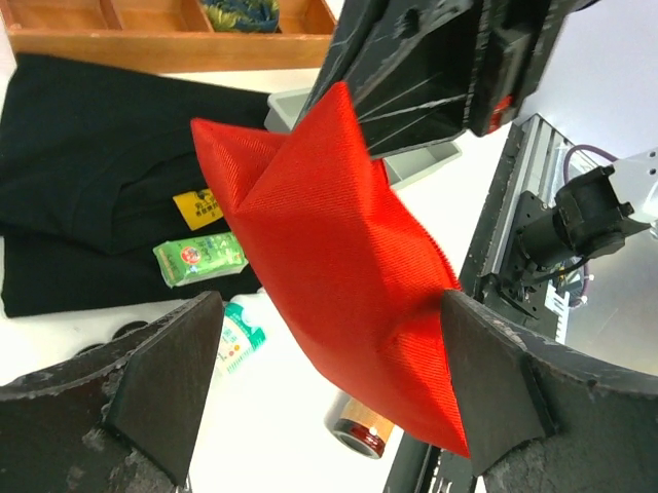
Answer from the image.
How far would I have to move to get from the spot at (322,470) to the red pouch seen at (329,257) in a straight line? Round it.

10 inches.

